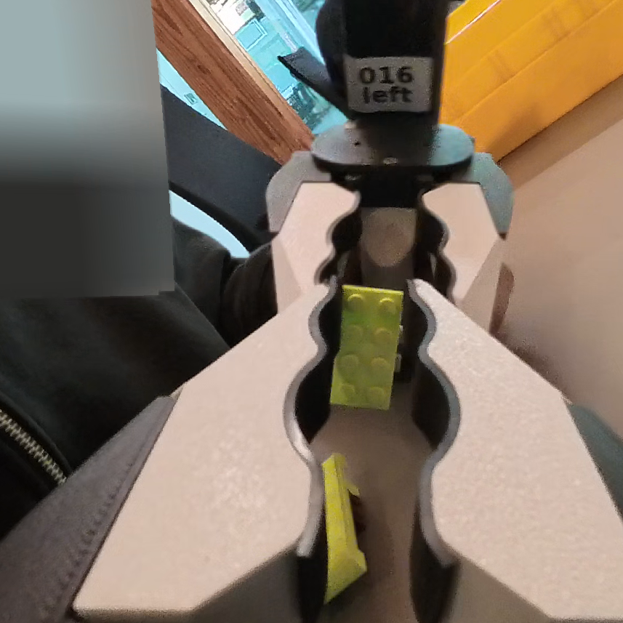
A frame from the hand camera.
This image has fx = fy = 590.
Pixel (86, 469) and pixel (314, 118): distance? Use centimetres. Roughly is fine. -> 457
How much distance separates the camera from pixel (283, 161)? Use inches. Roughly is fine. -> 78
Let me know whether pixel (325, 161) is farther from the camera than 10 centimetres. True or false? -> True.
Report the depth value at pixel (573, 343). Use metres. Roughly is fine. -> 0.24
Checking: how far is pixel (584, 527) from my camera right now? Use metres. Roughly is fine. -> 0.07
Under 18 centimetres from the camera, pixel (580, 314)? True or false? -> False.
